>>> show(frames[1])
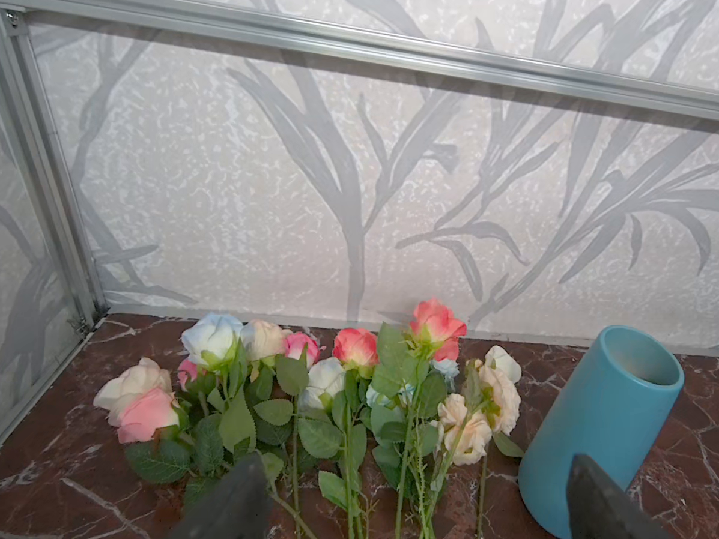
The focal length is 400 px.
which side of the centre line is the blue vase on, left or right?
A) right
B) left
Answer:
A
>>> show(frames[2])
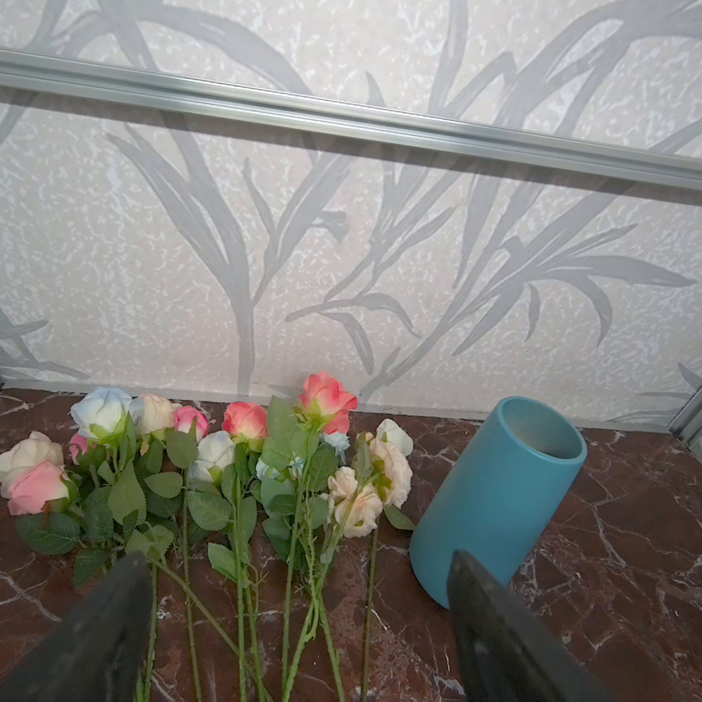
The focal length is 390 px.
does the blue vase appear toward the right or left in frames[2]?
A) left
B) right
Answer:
B
